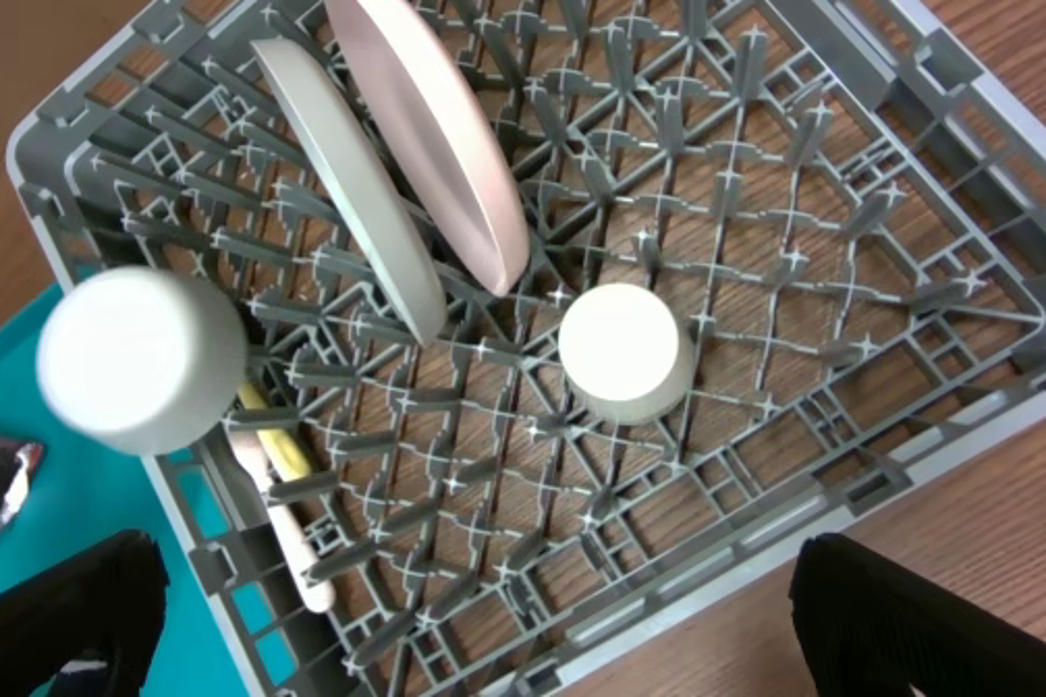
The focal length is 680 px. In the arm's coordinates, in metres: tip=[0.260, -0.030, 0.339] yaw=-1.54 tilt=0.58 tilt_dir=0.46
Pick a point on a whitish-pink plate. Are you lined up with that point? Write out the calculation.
Whitish-pink plate: at (416, 94)
Going straight down, the gripper lands at: (624, 425)
Gap right in the image ~ -0.071 m
Gap up in the image ~ 0.144 m
Image right, in the arm's axes = (cos(yaw), sin(yaw)) = (cos(-1.54), sin(-1.54)) = (0.031, -1.000)
Image up, in the arm's axes = (-sin(yaw), cos(yaw)) = (1.000, 0.031)
Move = gap right * image right + gap up * image up = -0.071 * (0.031, -1.000) + 0.144 * (1.000, 0.031) = (0.142, 0.075) m
New position = tip + move = (0.260, -0.030) + (0.142, 0.075) = (0.402, 0.045) m
Length of the move = sqrt(0.142**2 + 0.075**2) = 0.161 m
Lined up (within 0.02 m)? 0.161 >= 0.02, so no
